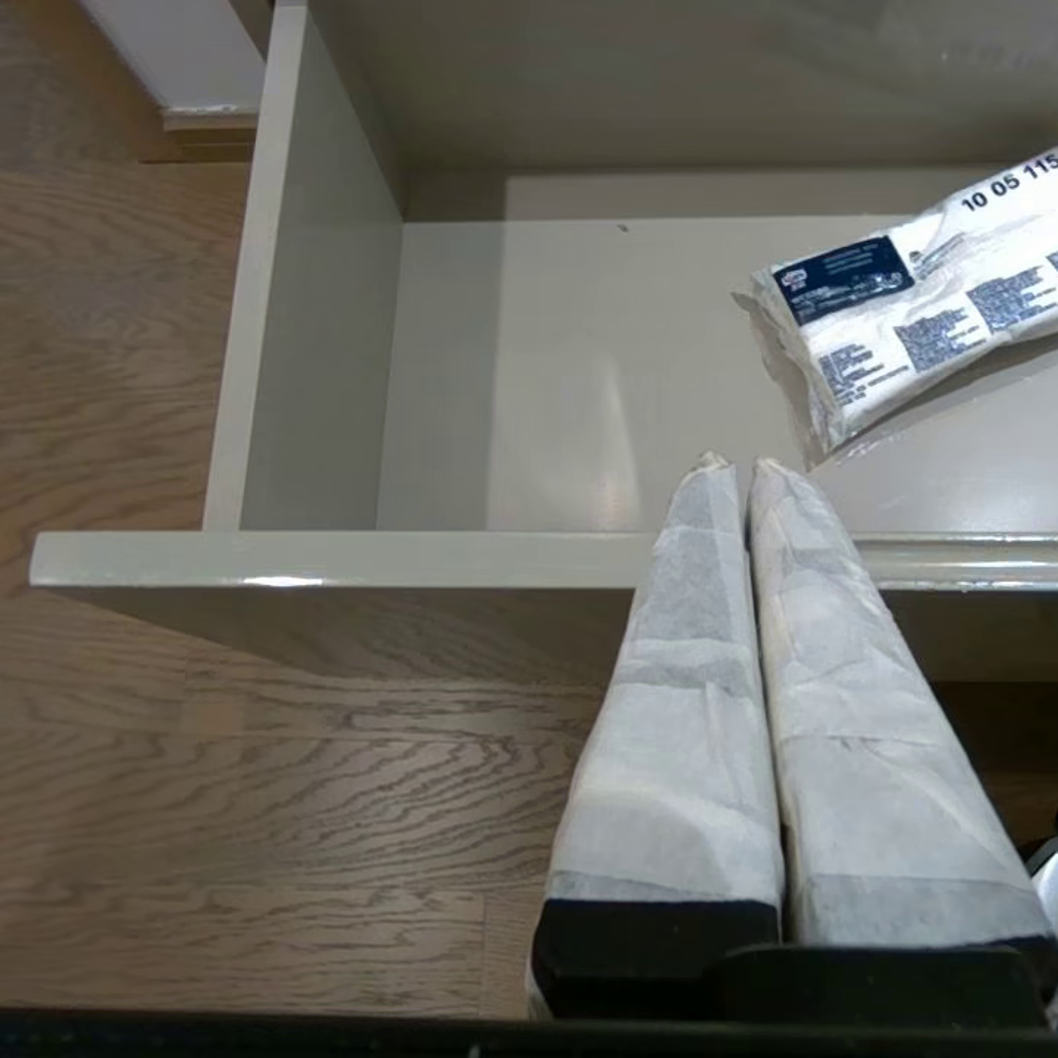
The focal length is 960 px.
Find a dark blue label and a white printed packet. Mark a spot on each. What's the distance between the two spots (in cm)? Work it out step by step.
Dark blue label: at (848, 276), depth ≈ 52.4 cm
White printed packet: at (1024, 254), depth ≈ 50.4 cm
Difference in the image plane ≈ 8.9 cm
Depth difference = 52.4 - 50.4 = 2.0 cm
Total distance = √(difference in the image plane² + depth difference²) = √(8.9² + 2.0²) = 9.1 cm
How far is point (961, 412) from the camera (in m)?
0.535
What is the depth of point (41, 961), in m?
0.863
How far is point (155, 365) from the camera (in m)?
1.014
